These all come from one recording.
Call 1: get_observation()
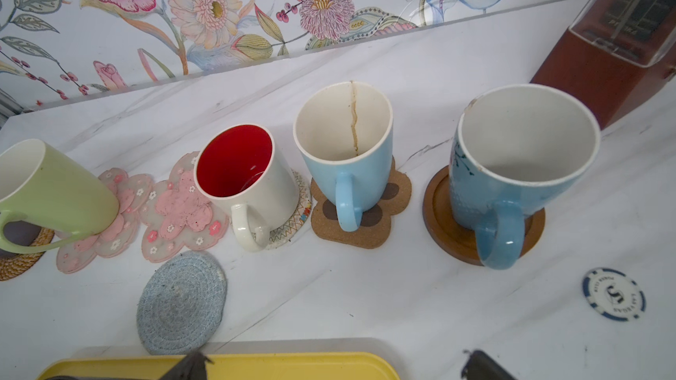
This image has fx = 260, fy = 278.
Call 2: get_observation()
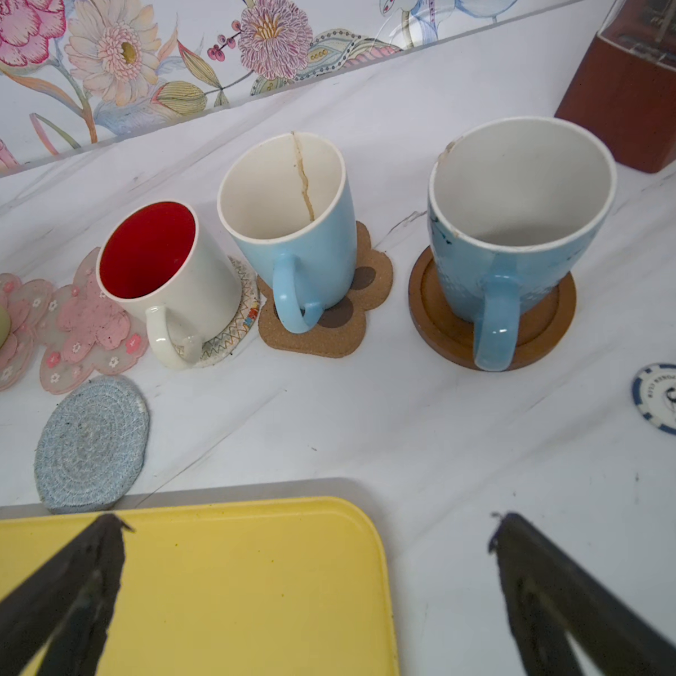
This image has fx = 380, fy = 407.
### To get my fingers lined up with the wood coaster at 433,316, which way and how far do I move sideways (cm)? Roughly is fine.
10 right

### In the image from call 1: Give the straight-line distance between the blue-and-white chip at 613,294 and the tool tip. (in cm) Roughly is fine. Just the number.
27

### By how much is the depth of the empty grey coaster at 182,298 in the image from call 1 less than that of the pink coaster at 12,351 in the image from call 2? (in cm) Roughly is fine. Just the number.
9

